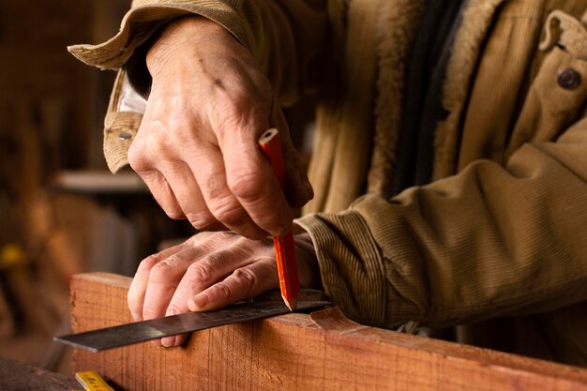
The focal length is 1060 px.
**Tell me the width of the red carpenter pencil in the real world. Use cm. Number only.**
1.2

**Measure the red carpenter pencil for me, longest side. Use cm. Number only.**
12.6

